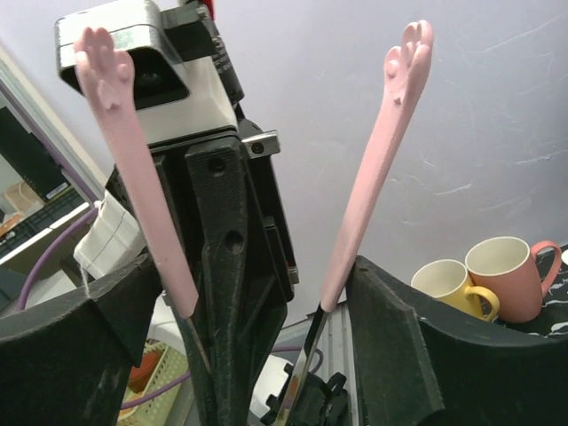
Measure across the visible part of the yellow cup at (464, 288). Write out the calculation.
Physical size ≈ 11.5 cm
Edges: (422, 268), (499, 304)
Size in pixels = sqrt((499 - 422)^2 + (304 - 268)^2) = 85 px
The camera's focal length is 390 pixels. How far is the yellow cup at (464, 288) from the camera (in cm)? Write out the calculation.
Depth = focal length * physical size / size in pixels = 390 * 11.5 / 85 = 52.8 cm
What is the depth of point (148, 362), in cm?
89.0
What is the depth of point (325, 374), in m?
0.661
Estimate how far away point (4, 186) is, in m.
2.867
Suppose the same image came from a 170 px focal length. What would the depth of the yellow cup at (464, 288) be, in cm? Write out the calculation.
Depth = focal length * physical size / size in pixels = 170 * 11.5 / 85 = 23.0 cm
